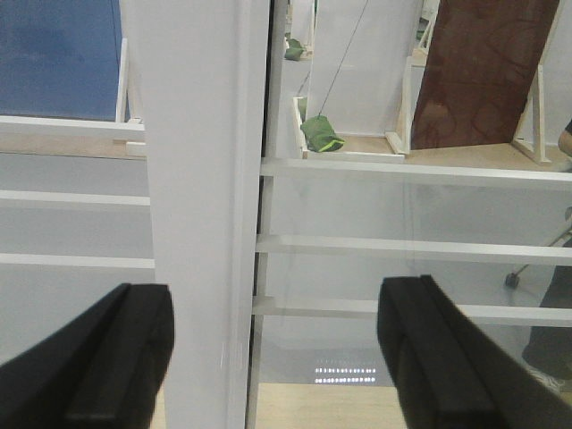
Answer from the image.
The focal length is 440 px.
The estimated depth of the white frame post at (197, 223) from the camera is 13 in.
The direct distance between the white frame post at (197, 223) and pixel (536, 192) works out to 10 in.
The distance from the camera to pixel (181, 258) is 13 in.
